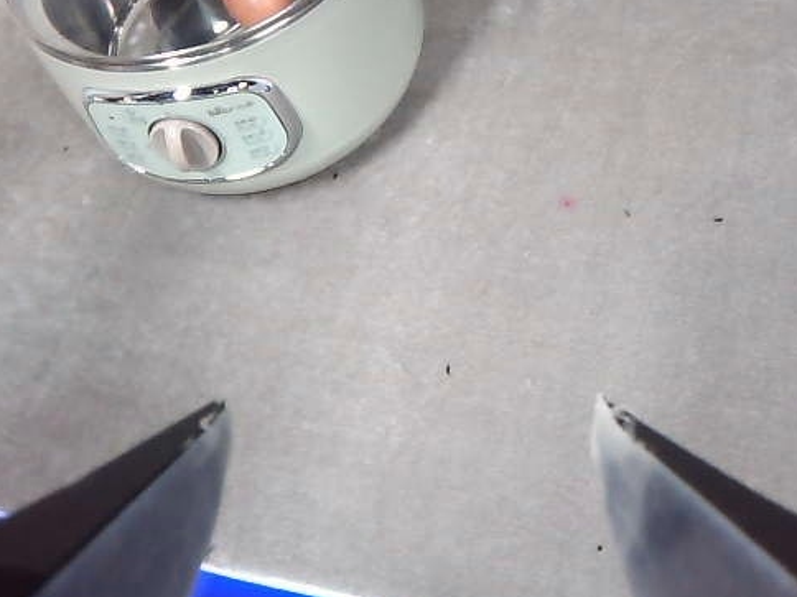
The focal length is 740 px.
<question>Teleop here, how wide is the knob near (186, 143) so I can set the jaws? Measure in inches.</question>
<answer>1.5 in</answer>
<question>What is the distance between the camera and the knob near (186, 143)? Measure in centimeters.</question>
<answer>41.4 cm</answer>
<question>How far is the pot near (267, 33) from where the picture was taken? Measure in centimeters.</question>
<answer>38.3 cm</answer>
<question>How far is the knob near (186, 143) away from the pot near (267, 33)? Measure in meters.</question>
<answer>0.079 m</answer>
